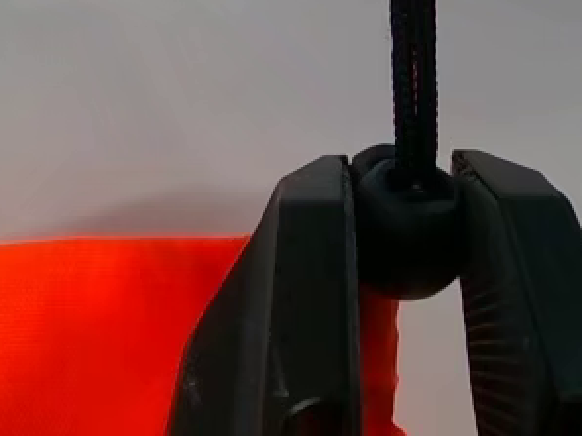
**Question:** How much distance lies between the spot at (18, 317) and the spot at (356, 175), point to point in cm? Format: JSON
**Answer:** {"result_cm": 5.7}

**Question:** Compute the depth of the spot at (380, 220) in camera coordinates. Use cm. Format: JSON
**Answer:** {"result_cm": 9.0}

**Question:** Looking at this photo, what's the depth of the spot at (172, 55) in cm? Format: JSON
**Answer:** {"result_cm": 14.5}

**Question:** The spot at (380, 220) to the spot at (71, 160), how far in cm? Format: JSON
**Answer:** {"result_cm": 6.3}

